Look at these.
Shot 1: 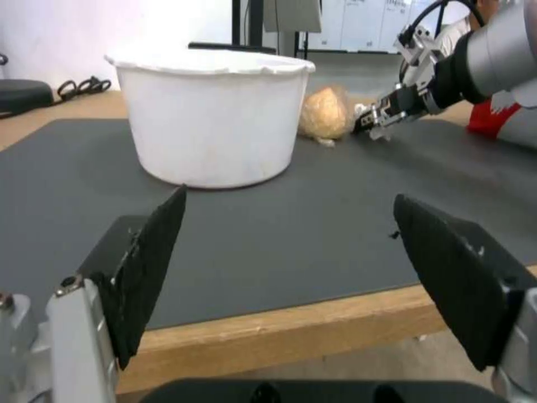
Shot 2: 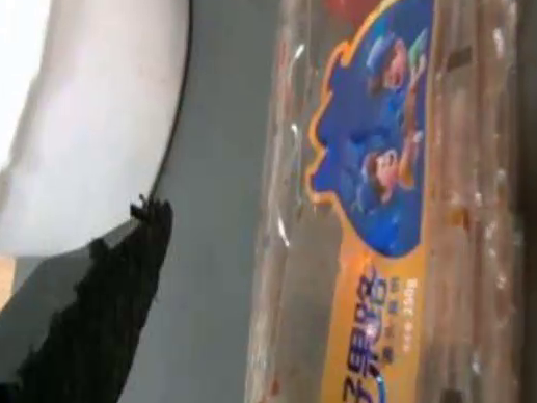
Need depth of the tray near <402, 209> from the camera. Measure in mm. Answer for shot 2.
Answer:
147
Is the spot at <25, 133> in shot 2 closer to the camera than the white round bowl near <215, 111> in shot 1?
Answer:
No.
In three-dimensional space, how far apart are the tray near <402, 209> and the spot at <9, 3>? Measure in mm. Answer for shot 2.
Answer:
402
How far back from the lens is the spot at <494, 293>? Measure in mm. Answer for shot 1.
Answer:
73
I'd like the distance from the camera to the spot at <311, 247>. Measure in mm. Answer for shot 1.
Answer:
208
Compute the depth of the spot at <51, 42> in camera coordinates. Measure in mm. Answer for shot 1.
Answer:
633
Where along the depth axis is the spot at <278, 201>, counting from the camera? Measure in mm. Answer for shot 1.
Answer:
259
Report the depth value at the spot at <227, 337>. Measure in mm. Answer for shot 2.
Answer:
261
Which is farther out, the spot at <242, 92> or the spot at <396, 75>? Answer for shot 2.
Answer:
spot at <242, 92>
